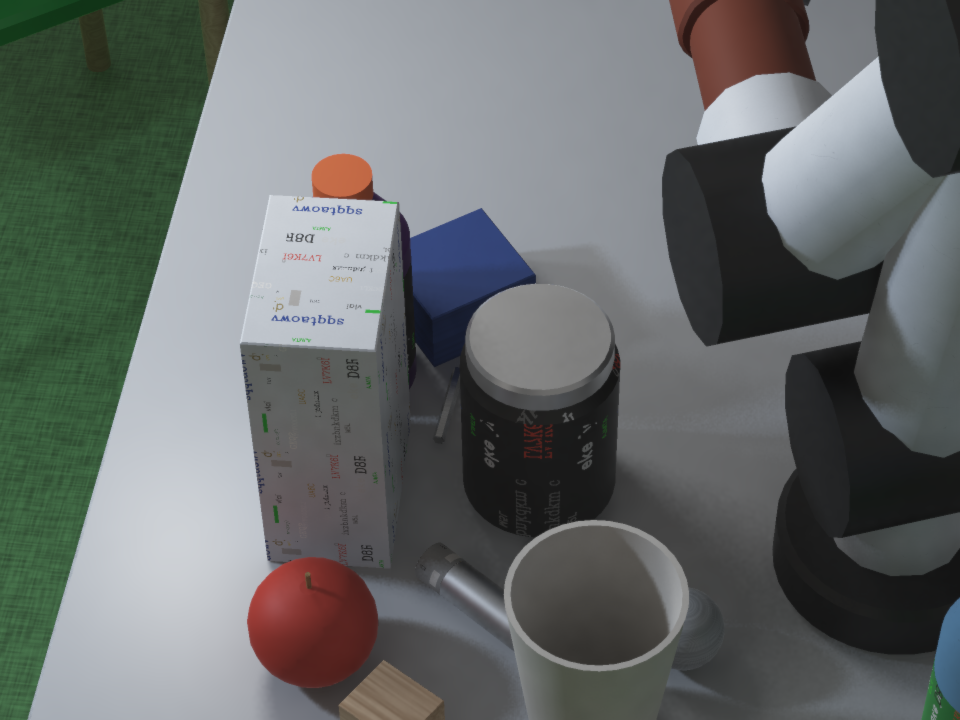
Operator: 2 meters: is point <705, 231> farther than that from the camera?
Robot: no
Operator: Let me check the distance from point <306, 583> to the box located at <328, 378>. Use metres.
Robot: Roughly 0.101 meters in a straight line.
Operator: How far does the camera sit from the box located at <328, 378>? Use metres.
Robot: It's roughly 1.159 meters from the lens.
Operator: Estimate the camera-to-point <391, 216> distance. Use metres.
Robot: That's 1.197 meters.
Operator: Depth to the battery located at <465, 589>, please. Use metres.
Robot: Around 1.234 meters.
